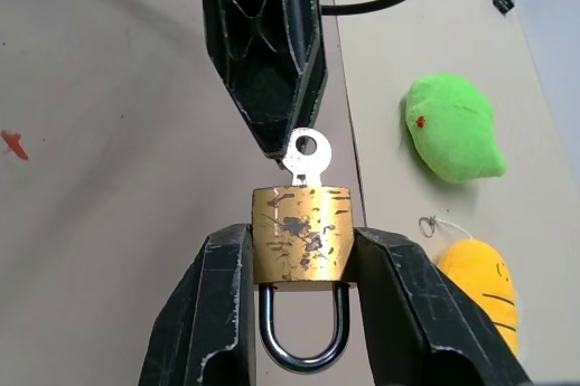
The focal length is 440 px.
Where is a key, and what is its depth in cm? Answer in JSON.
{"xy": [308, 156], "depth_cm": 11.1}
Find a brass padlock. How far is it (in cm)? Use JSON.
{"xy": [302, 235], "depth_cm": 9.8}
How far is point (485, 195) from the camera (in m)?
0.399
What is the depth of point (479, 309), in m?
0.069
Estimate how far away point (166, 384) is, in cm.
6.2
